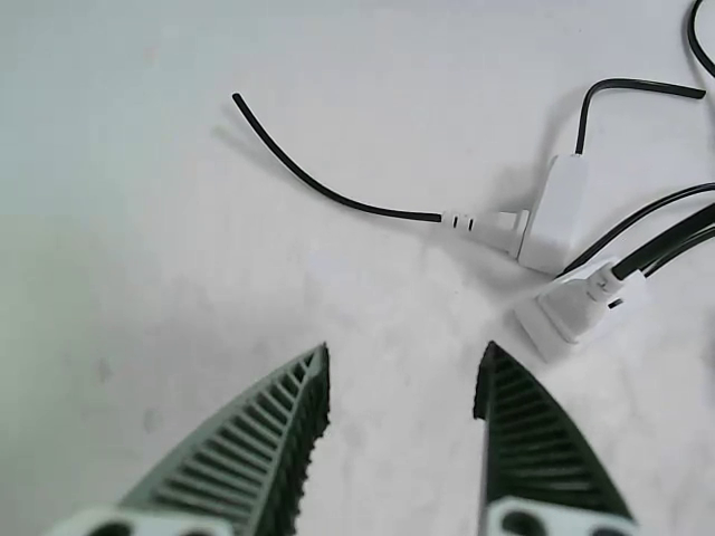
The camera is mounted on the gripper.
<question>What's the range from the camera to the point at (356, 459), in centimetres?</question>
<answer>about 19.8 cm</answer>
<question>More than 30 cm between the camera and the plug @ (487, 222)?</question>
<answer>nope</answer>
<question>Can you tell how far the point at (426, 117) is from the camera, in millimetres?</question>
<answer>about 277 mm</answer>
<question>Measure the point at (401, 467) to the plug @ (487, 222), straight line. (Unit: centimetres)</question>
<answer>about 11.2 cm</answer>
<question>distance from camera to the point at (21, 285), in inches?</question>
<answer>about 9.3 in</answer>
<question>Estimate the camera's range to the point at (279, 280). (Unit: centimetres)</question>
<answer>about 23.4 cm</answer>
